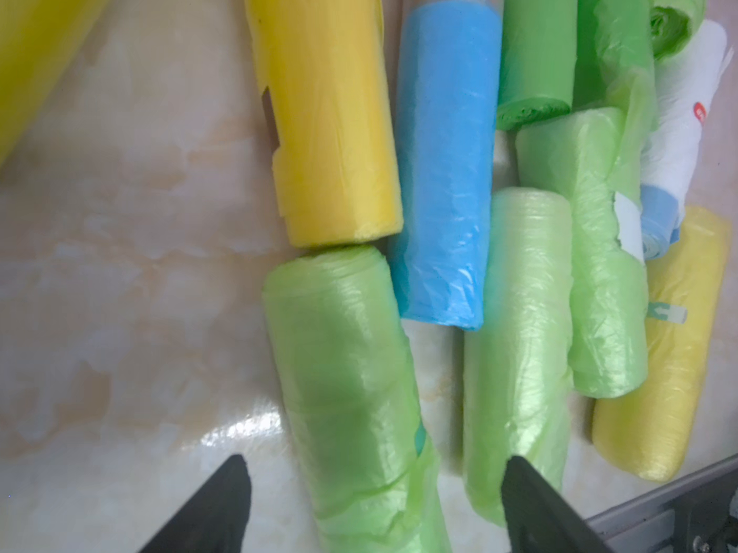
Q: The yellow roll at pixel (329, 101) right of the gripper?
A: no
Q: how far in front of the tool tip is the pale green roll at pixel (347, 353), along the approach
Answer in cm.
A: 3.2 centimetres
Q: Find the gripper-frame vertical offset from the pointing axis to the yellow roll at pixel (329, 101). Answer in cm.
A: up: 8.3 centimetres
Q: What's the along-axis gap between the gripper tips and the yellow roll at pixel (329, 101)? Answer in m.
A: 0.063 metres
